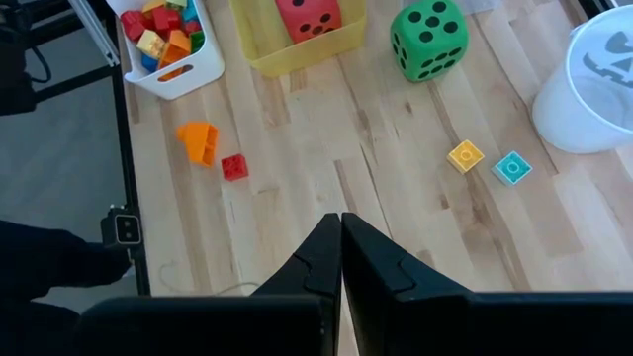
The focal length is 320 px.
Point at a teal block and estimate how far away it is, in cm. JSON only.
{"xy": [512, 168], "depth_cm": 41.3}
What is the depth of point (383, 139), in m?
0.467
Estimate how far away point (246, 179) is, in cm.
49.0
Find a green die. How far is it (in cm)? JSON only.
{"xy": [429, 31], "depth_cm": 40.5}
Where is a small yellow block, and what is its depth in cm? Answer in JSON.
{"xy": [465, 157], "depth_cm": 42.5}
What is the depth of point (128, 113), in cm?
55.6
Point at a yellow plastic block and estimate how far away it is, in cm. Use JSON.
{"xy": [150, 44], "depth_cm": 50.1}
